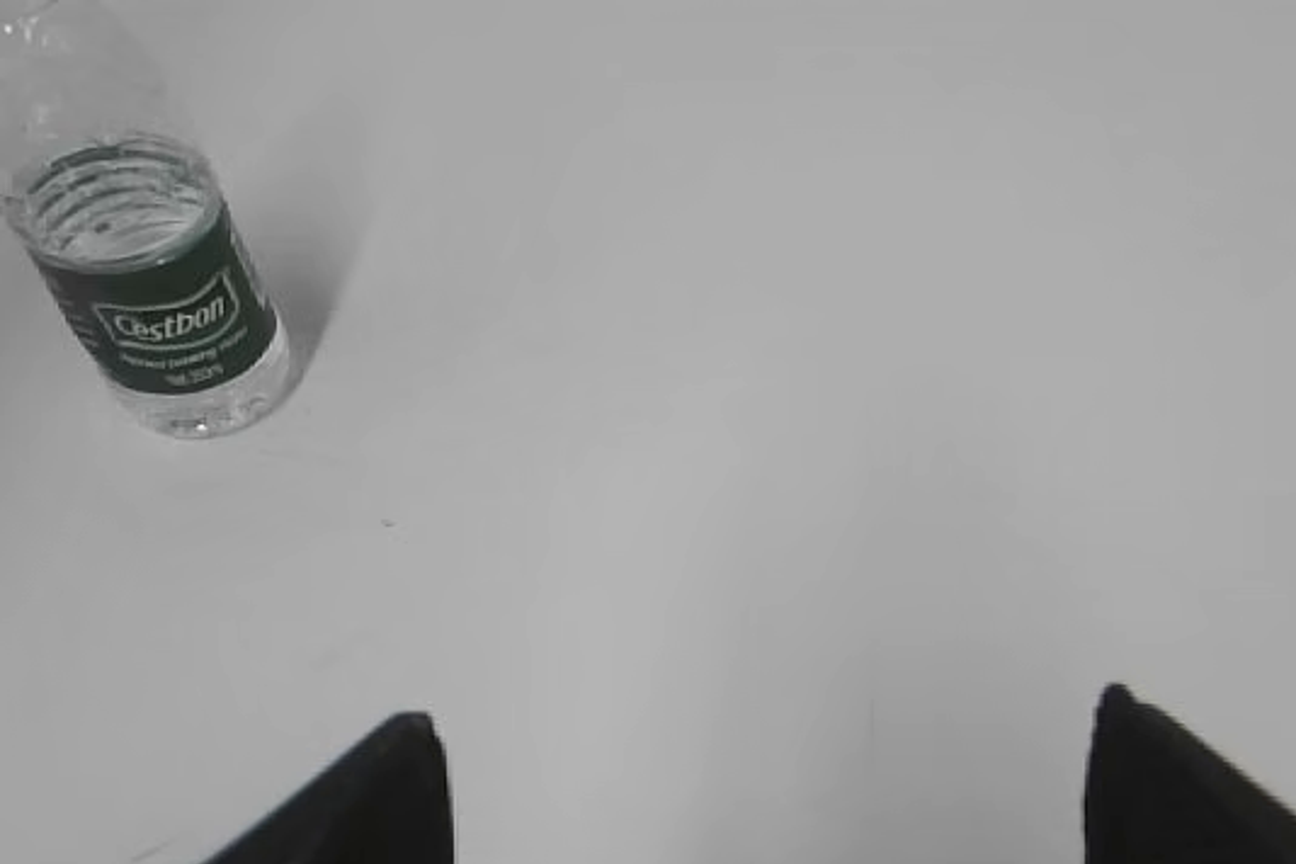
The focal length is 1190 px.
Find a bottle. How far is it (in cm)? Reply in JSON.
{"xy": [158, 292], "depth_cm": 36.0}
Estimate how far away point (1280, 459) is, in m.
0.428
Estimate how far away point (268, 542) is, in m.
0.392
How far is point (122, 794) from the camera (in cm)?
34.1
